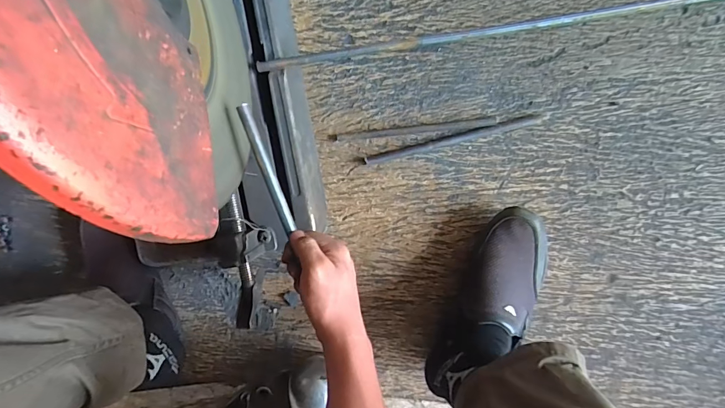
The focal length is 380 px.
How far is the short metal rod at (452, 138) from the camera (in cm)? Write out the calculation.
Edge pixels: (364, 161), (541, 118)
True span ≈ 25.8 cm
Span in pixels = √((541 − 364)² + (161 − 118)²) = 182 px
Depth = focal length × true span / span in pixels = 380 × 25.8 / 182 = 53.9 cm
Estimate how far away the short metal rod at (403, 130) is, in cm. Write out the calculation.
Edge pixels: (329, 139), (496, 120)
True span ≈ 23.9 cm
Span in pixels = √((496 − 329)² + (139 − 120)²) = 168 px
Depth = focal length × true span / span in pixels = 380 × 23.9 / 168 = 54.1 cm
